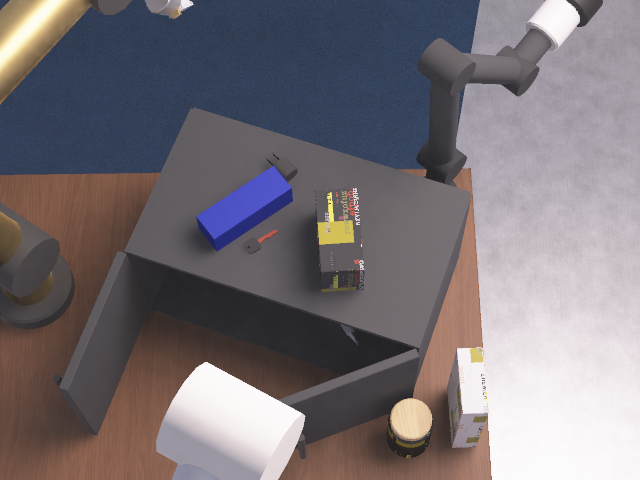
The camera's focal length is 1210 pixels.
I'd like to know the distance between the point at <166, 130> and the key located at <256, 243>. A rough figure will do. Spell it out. sixty-nine centimetres
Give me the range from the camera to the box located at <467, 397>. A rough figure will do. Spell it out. one hundred seventy-two centimetres
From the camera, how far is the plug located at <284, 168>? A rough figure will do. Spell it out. one hundred eighty centimetres
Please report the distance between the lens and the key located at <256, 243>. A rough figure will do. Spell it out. one hundred seventy-seven centimetres
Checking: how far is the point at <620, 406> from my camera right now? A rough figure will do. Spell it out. two hundred eighty-five centimetres
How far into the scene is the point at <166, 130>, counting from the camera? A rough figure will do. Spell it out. two hundred thirty-nine centimetres
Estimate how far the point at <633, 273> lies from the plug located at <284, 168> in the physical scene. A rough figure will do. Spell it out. one hundred forty-six centimetres
